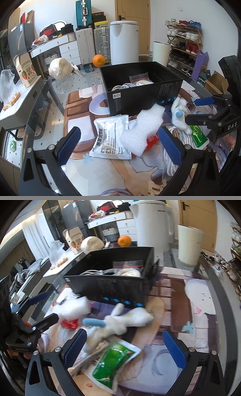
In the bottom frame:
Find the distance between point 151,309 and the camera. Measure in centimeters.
16.4 centimeters
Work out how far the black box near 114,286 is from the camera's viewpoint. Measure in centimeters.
13.5 centimeters
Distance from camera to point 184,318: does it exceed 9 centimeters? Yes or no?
yes
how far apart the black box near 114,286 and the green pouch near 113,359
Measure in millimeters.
107 millimeters
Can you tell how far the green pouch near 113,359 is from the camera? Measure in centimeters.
11.2 centimeters
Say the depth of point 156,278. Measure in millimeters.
211 millimeters
